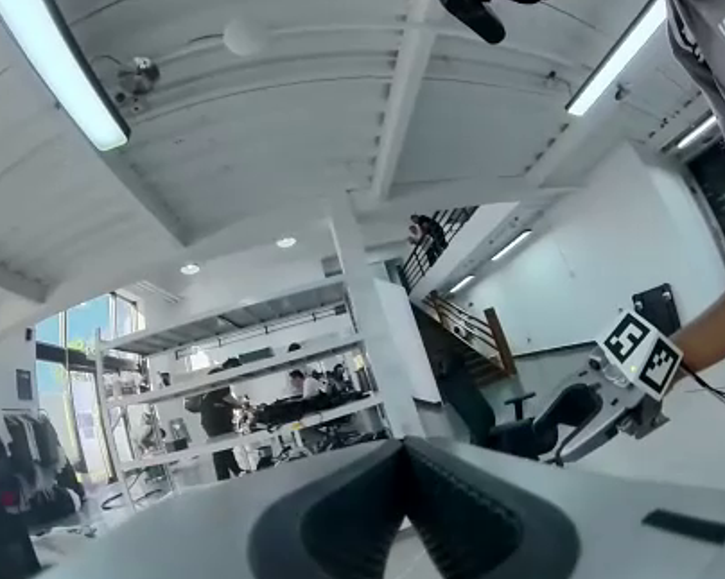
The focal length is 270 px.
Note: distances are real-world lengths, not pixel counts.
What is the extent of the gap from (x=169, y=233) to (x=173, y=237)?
0.228ft

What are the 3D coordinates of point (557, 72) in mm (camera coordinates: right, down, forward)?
(1612, -1963, 1639)

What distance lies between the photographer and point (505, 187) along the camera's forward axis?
3281mm

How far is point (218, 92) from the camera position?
1.440 meters

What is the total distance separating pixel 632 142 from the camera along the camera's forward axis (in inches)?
92.36

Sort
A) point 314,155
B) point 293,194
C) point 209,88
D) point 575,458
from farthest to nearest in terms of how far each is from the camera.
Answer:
point 293,194, point 314,155, point 209,88, point 575,458

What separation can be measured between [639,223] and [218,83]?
16.234 feet

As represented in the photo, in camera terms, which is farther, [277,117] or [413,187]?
[413,187]

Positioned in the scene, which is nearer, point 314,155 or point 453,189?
point 314,155

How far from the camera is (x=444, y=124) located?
7.220 ft

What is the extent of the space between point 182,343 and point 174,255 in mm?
917

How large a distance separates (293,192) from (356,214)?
720 millimetres

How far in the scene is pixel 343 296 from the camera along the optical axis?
99.03 inches

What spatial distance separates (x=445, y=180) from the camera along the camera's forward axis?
3092 millimetres

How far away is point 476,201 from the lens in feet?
10.592

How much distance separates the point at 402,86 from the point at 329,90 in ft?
1.656

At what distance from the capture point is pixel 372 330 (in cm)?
245.4

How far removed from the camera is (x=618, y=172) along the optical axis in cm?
273.0

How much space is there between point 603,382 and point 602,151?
4.498 metres

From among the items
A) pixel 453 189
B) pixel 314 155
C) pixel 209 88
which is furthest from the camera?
pixel 453 189

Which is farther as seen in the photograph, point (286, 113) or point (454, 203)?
point (454, 203)

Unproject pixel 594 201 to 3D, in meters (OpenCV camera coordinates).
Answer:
(3.630, -1.483, 3.271)

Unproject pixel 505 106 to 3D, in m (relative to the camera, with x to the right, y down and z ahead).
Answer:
(1.262, -1.740, 2.038)
